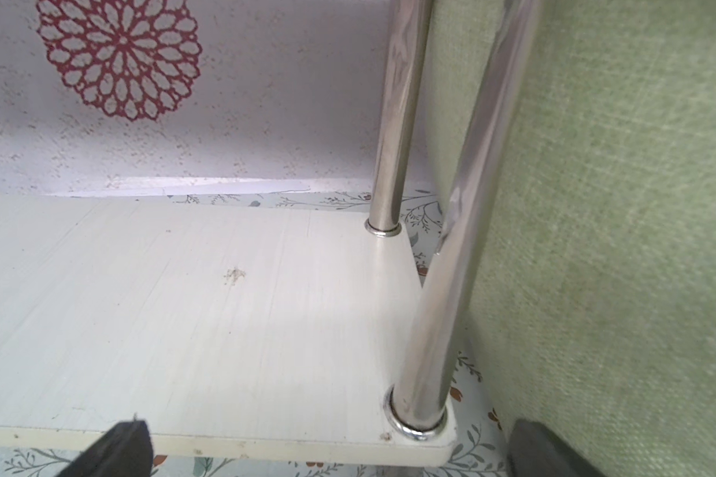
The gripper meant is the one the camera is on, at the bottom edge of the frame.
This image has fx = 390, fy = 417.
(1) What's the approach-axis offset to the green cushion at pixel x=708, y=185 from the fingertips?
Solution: 2 centimetres
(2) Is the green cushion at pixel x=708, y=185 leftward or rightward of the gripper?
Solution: Right
